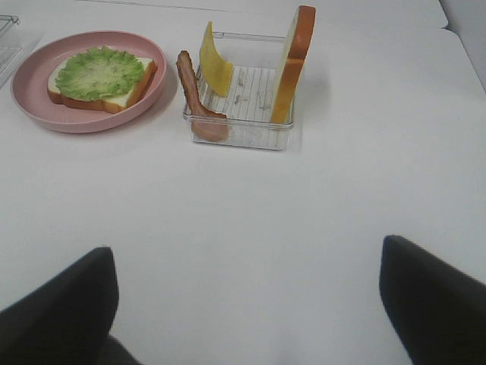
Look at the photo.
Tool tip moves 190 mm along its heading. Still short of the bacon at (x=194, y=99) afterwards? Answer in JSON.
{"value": true}

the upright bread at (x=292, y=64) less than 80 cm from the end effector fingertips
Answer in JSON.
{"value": true}

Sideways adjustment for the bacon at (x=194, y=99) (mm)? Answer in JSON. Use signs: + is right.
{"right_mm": -52}

